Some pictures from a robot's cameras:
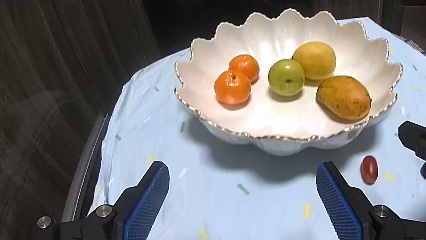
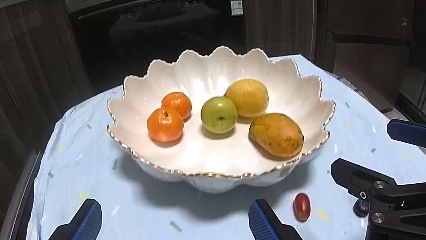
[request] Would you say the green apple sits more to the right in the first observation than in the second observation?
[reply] Yes.
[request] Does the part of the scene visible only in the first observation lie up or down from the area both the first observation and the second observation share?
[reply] Down.
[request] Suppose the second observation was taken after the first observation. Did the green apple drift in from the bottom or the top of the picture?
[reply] The top.
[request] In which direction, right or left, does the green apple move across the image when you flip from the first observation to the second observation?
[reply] Left.
